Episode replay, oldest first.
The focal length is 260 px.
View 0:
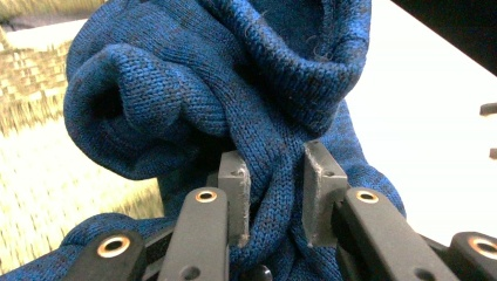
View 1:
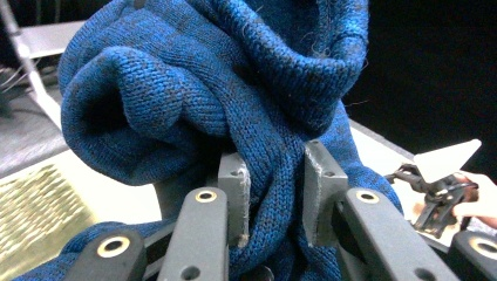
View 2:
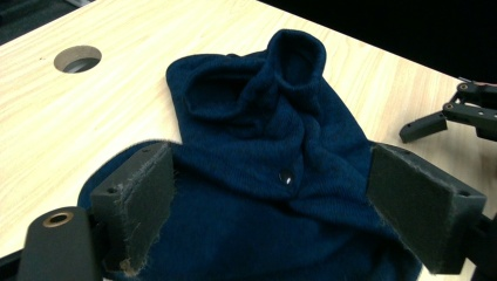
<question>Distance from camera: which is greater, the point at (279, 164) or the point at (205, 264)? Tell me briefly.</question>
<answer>The point at (279, 164), I'd say.</answer>
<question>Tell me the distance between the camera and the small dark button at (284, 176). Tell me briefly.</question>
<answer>18.6 cm from the camera.</answer>
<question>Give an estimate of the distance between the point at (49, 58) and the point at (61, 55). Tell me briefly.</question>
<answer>About 1.2 cm, straight-line.</answer>
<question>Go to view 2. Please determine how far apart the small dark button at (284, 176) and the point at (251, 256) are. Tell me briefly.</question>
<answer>Close to 5.9 cm.</answer>
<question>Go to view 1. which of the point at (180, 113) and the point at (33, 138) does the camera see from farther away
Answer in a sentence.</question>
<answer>The point at (33, 138), it's more distant.</answer>
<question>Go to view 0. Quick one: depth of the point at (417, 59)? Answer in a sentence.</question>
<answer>It's 51.1 cm away.</answer>
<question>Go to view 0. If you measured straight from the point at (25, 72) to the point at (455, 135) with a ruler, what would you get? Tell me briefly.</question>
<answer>About 62.4 cm apart.</answer>
